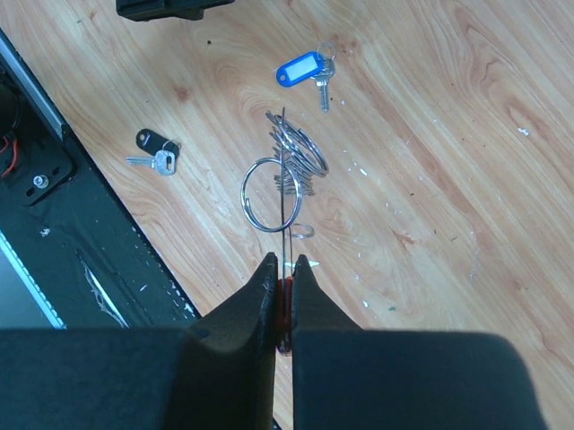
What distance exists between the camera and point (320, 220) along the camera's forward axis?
37.1 cm

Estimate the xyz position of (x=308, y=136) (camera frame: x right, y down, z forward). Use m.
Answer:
(0.022, -0.076, 0.374)

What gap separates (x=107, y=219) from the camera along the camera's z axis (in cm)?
39.9

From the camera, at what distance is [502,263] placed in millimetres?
348

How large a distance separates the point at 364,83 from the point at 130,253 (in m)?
0.287

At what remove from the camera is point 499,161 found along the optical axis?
0.350m

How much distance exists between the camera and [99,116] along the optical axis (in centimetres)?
40.3

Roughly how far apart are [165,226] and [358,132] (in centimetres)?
21.2

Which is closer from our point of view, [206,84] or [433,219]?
[433,219]

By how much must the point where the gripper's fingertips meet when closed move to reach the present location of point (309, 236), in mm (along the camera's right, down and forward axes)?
(22, 2, 223)

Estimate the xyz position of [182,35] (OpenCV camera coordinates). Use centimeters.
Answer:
(-10.6, -18.3, 39.3)

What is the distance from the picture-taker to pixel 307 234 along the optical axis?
0.372 metres

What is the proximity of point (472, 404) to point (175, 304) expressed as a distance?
38.7 centimetres

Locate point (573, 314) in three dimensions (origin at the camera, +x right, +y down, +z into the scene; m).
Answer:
(0.262, 0.091, 0.339)

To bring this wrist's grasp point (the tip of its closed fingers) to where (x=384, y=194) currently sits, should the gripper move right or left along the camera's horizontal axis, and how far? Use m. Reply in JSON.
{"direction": "right", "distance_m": 0.092}

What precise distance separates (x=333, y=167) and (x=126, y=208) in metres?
0.213

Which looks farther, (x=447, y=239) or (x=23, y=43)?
(x=23, y=43)

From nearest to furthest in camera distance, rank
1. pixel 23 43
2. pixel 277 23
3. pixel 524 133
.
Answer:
pixel 524 133 < pixel 277 23 < pixel 23 43

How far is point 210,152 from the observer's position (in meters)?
0.387

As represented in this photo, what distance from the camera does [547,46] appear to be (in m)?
0.347

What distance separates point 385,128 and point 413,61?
0.231 feet

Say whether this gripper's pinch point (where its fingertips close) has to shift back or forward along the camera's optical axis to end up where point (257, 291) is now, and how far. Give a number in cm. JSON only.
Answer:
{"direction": "back", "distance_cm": 4.7}

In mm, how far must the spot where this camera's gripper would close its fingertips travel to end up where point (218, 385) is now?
103

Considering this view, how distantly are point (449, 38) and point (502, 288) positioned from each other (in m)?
0.242

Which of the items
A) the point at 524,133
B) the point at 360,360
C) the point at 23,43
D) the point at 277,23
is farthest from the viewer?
the point at 23,43

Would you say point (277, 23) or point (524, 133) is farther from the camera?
point (277, 23)

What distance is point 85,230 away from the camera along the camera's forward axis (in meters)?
0.400
